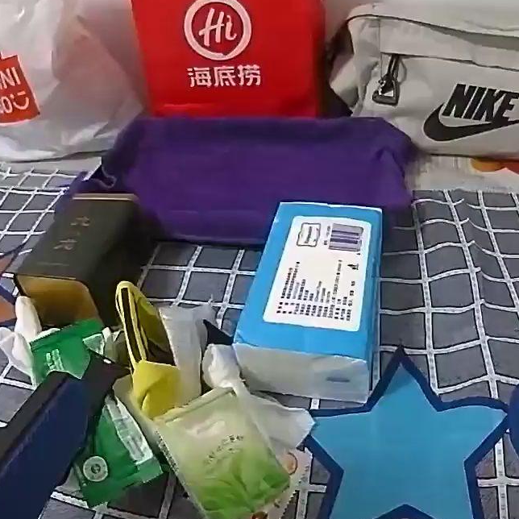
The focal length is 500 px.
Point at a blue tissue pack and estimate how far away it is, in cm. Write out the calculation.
Pixel: (309, 321)
Opposite edges: (248, 292), (377, 306)
Apparent size = √((377 − 248)² + (306 − 292)²) = 130 px
Physical size ≈ 9.1 cm
Distance from the camera = focal length × physical size ÷ apparent size = 500 × 9.1 ÷ 130 = 35.0 cm
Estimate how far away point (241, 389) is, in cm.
31.1
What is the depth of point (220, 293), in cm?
42.8
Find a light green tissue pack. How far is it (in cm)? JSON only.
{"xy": [223, 459], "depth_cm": 26.0}
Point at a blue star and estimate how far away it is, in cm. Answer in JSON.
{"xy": [398, 455], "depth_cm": 29.6}
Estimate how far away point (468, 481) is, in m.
0.272
